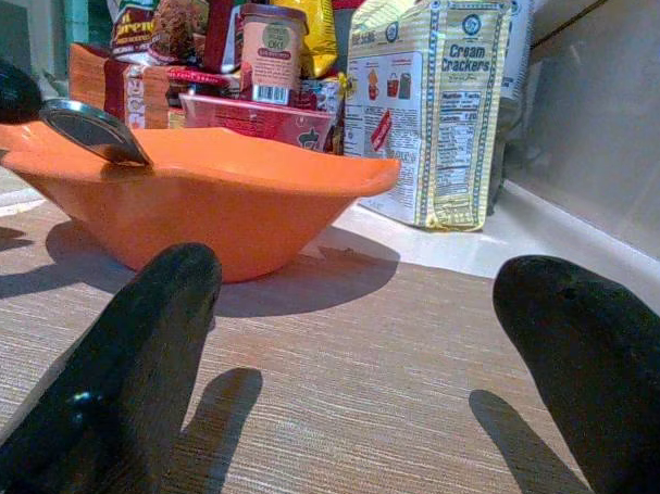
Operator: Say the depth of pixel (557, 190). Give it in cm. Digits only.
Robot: 36.9
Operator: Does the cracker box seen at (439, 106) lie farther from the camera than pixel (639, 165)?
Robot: yes
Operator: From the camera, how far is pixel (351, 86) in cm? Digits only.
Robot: 41.2
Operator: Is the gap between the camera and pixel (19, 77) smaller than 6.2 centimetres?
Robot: no
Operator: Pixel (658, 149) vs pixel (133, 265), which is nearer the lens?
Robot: pixel (133, 265)
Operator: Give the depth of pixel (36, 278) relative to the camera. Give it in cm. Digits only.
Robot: 18.2
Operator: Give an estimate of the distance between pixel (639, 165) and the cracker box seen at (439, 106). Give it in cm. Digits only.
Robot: 13.8
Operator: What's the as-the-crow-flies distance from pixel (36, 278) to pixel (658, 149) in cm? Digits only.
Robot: 30.7
